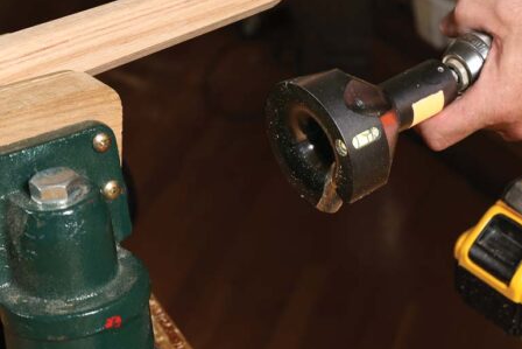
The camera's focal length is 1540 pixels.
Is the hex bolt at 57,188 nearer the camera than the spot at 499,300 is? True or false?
True.
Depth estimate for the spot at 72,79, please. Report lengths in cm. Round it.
78 centimeters.
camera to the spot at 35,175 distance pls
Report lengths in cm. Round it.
75 centimeters.
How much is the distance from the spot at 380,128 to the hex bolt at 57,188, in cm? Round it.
19 centimeters.
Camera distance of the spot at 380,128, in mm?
851 millimeters.
